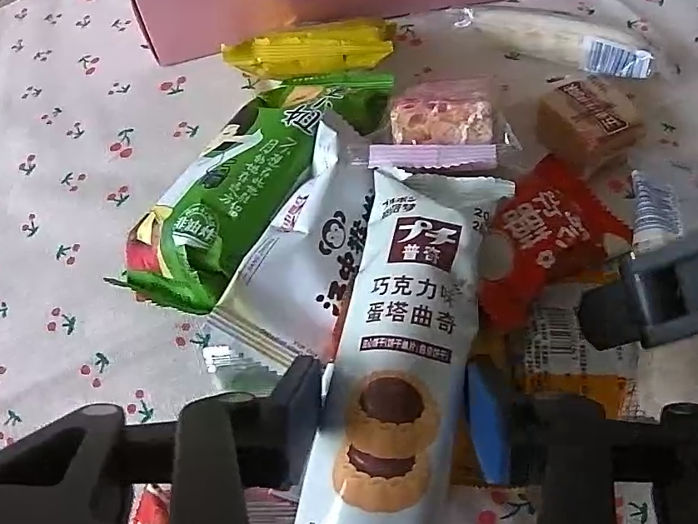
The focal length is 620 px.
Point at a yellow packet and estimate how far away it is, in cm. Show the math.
Location: (343, 44)
Opposite edges: (226, 61), (391, 39)
Size in pixels = sqrt((391 - 226)**2 + (61 - 39)**2) = 166 px
Actual size ~ 6.5 cm
Distance from the camera = focal length * actual size / size in pixels = 620 * 6.5 / 166 = 24.3 cm
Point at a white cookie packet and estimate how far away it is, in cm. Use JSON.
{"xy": [380, 458], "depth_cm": 13.3}
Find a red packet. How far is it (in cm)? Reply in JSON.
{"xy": [551, 232], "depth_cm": 20.1}
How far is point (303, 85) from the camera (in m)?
0.24
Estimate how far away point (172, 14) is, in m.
0.27
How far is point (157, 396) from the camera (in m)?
0.20
